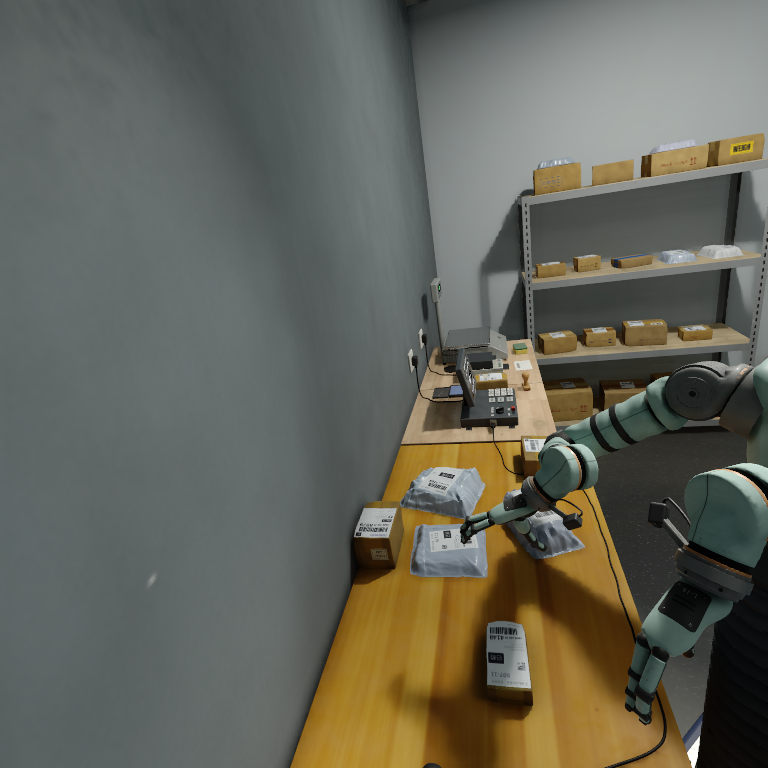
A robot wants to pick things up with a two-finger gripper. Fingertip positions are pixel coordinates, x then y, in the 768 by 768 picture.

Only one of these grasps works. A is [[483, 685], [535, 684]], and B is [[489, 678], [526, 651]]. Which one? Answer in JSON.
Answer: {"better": "A", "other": "too_narrow"}

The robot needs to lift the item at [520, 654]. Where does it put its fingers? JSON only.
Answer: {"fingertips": [[482, 662], [533, 666]]}

